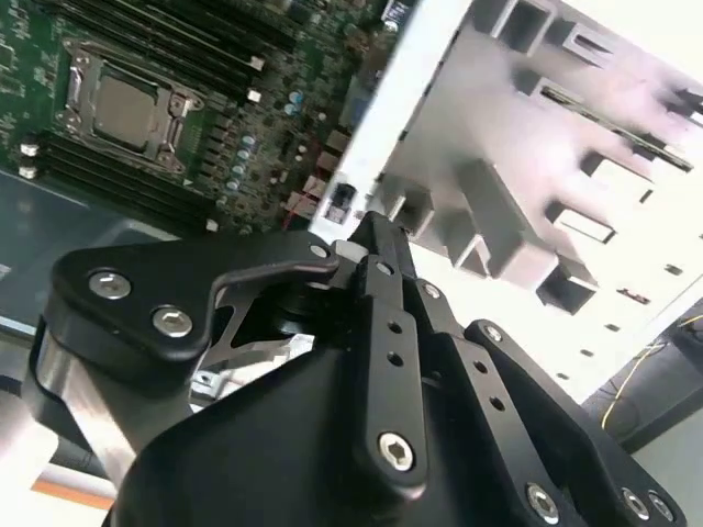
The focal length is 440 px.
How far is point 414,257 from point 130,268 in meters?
0.34

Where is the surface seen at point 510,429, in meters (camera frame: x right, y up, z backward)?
(0.029, -0.031, -0.079)

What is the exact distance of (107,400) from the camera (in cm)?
6.9

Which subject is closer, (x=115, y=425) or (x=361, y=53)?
(x=115, y=425)

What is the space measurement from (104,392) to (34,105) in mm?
357

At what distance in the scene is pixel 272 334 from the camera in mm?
112

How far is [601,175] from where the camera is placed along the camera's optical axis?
1.122ft

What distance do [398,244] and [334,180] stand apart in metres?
0.05

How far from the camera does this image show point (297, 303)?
0.11m

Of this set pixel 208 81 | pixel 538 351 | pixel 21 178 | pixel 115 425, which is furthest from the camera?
pixel 538 351

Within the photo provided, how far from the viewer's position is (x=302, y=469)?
0.208 feet

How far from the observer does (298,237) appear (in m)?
0.12

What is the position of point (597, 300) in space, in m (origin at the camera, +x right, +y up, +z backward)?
(0.246, -0.040, -0.430)

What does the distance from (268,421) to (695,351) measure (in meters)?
1.76

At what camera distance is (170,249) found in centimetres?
9.1

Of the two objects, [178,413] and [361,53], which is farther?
[361,53]

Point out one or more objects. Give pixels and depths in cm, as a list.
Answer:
- dark green strip [640,143]: 32.8 cm

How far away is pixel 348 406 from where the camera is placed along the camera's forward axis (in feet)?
0.24
